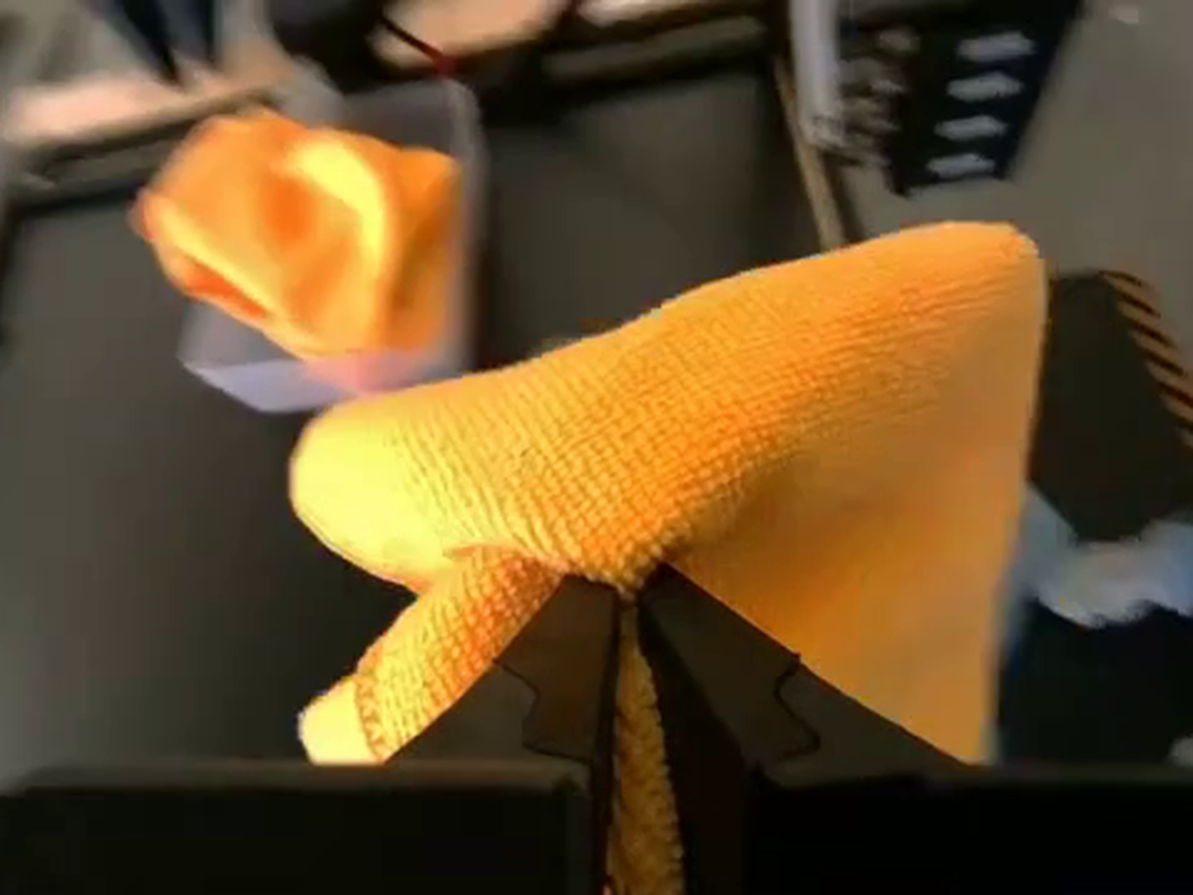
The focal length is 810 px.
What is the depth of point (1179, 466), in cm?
127.3
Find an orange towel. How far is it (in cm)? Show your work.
Pixel: (297, 215)
Opposite edges: (139, 197), (450, 275)
Apparent size = √((450 - 139)² + (275 - 197)²) = 321 px
Actual size ≈ 22.3 cm
Depth = focal length · actual size / apparent size = 810 · 22.3 / 321 = 56.3 cm
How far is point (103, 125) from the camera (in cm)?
79.1
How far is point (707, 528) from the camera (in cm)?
10.2
